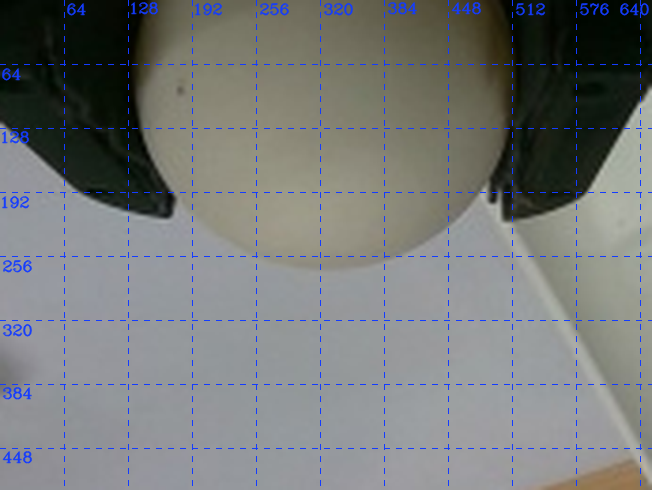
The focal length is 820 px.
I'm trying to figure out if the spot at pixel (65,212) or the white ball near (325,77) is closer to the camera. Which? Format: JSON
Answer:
{"value": "white ball near (325,77)"}
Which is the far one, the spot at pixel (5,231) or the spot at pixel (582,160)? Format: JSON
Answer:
{"value": "spot at pixel (5,231)"}
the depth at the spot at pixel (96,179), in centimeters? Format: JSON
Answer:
{"value_cm": 9.6}
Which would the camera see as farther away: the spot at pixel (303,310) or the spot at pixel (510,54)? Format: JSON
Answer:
{"value": "spot at pixel (303,310)"}
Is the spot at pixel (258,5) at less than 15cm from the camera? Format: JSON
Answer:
{"value": true}
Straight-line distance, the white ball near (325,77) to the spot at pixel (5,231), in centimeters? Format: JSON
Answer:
{"value_cm": 25.0}
